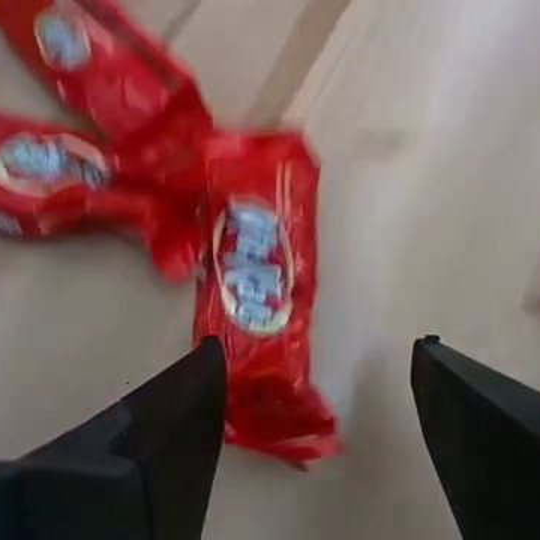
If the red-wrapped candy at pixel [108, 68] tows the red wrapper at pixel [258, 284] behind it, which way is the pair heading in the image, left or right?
left

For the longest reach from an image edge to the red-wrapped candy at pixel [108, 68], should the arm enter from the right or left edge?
right

